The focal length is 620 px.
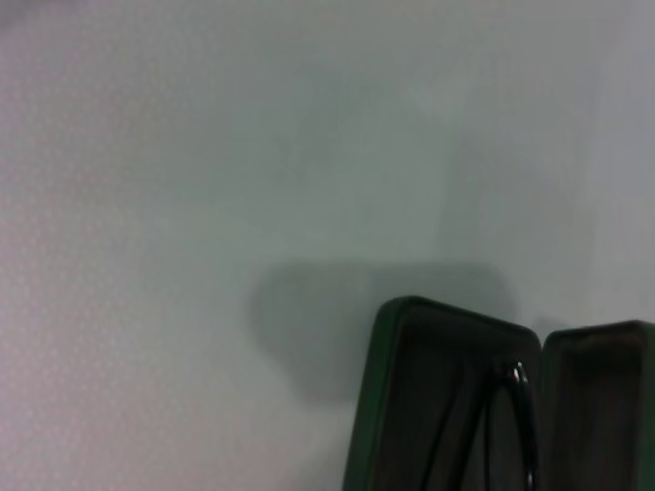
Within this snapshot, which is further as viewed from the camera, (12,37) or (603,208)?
(603,208)

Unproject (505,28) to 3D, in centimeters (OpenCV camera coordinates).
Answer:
(7.3, -9.4, 26.9)

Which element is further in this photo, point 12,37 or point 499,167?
point 499,167

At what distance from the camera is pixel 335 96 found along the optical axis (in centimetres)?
22.7

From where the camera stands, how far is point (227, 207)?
204 mm

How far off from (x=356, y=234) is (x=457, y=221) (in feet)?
0.152

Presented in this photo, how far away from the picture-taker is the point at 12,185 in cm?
17.8

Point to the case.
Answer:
[409,389]

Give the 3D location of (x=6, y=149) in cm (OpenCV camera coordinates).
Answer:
(-9.4, -2.8, 17.9)

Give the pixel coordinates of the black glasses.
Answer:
(517, 410)

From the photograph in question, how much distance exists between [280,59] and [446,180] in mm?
79

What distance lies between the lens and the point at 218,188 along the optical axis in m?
0.203

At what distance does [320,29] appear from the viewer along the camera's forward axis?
0.228 meters

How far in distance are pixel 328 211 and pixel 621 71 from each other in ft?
0.584

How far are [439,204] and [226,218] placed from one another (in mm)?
86

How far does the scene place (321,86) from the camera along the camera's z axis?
0.738 ft

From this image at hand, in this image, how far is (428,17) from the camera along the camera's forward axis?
25.1 centimetres

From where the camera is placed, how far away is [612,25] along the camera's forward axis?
0.994 ft
